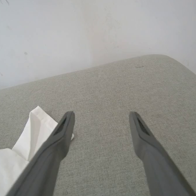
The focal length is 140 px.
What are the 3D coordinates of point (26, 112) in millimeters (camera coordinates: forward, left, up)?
(301, 149, -30)

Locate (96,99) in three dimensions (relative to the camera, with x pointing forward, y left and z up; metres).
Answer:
(0.293, 0.004, -0.003)

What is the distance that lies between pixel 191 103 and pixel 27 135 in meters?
0.291

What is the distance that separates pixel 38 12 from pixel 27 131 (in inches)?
13.98

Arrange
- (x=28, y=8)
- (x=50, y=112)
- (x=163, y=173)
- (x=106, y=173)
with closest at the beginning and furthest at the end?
(x=163, y=173)
(x=106, y=173)
(x=50, y=112)
(x=28, y=8)

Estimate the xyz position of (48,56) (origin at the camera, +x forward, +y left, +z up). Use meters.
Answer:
(0.509, 0.175, 0.146)

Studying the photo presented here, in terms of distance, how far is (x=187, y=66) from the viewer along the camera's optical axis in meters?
0.603

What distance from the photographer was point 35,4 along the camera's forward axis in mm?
401

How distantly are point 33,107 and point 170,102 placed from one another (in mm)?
276

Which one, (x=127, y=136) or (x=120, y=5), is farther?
(x=120, y=5)

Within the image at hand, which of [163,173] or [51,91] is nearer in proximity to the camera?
[163,173]

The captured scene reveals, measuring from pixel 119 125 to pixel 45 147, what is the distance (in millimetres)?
171

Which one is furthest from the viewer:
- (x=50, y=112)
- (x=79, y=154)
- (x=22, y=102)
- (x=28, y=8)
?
(x=28, y=8)

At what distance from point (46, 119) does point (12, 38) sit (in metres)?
0.346

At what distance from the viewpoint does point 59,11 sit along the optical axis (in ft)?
1.374

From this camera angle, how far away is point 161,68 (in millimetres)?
356

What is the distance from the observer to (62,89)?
0.345 metres

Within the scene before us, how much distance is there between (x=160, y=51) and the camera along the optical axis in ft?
1.771

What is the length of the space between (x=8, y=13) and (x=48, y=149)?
487 mm

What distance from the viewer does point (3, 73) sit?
0.531 metres

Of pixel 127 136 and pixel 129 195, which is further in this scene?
pixel 127 136

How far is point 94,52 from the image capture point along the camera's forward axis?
51.6 cm

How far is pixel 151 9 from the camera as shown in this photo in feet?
1.442
